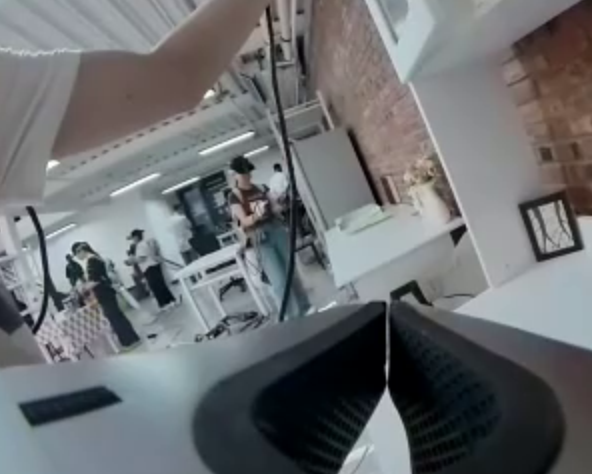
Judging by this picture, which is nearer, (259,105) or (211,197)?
(259,105)

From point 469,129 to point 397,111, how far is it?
100.2 centimetres

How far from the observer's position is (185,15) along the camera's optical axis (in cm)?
232.2

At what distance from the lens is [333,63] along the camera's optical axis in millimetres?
2259

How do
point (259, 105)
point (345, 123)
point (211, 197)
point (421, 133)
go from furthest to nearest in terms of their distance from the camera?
1. point (211, 197)
2. point (259, 105)
3. point (345, 123)
4. point (421, 133)

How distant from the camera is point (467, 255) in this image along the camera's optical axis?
3.247 ft

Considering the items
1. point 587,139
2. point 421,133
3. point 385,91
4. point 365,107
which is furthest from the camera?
point 365,107

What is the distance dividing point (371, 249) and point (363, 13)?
1207 millimetres

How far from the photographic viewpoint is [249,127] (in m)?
4.233

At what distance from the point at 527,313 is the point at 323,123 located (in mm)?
3336

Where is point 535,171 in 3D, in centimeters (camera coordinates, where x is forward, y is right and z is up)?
(54.4, 54.3, 12.9)

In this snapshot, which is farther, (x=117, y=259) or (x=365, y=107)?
(x=117, y=259)

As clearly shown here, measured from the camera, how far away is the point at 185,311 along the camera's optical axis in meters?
4.489

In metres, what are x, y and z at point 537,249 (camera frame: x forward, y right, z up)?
(0.566, 0.541, -0.057)

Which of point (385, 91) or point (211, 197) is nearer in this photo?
point (385, 91)

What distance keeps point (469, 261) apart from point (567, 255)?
0.460 metres

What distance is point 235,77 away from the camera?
3582 millimetres

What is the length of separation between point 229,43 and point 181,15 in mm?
2777

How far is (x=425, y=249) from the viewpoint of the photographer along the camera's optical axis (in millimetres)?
1166

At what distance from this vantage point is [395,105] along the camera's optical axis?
1.401 m

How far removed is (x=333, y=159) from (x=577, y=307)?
7.780 feet

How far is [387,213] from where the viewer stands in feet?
6.269

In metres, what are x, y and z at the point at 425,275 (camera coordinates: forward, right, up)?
(1.155, 0.500, -0.169)
